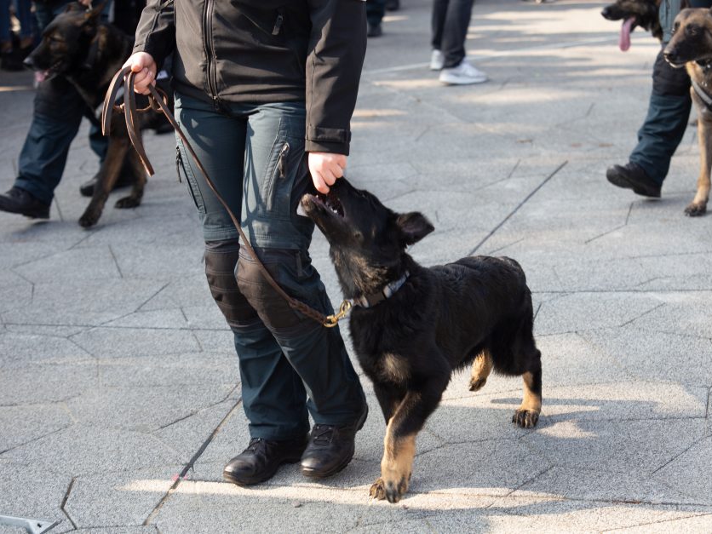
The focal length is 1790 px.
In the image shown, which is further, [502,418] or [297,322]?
[502,418]

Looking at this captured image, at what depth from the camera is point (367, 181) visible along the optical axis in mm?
12640

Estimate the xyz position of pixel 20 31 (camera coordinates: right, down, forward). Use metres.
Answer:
(-4.10, -2.88, 21.91)

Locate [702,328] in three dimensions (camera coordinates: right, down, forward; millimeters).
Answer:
(1528, 271, 7869)

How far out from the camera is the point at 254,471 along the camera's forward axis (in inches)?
238

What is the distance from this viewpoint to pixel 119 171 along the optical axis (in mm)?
12156

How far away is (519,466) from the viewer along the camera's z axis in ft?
20.1

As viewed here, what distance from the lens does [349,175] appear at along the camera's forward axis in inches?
510

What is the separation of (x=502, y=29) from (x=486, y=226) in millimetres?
13355

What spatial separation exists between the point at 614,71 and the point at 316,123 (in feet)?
42.1

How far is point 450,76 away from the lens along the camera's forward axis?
57.4ft

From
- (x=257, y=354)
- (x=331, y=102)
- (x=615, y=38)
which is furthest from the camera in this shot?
(x=615, y=38)

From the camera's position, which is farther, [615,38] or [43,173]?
[615,38]

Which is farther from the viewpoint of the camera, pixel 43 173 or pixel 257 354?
pixel 43 173

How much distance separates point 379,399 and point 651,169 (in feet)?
16.6

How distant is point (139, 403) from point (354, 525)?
196 centimetres

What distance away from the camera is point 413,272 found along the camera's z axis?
19.6 feet

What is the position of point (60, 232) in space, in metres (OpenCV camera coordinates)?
(-1.93, -0.23, 11.68)

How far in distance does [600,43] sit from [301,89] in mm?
15631

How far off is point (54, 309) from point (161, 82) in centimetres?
137

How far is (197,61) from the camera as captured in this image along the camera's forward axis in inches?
214

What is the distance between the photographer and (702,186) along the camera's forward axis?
1058 cm

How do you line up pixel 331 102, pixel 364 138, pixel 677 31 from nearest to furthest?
pixel 331 102
pixel 677 31
pixel 364 138
